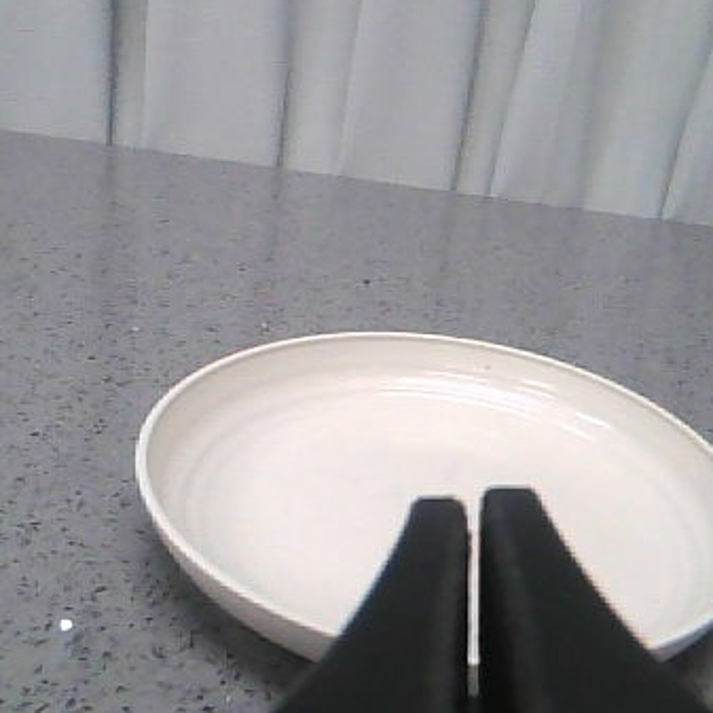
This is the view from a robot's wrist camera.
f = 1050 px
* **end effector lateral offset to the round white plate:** left by 0.058 m
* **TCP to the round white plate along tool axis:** 0.218 m
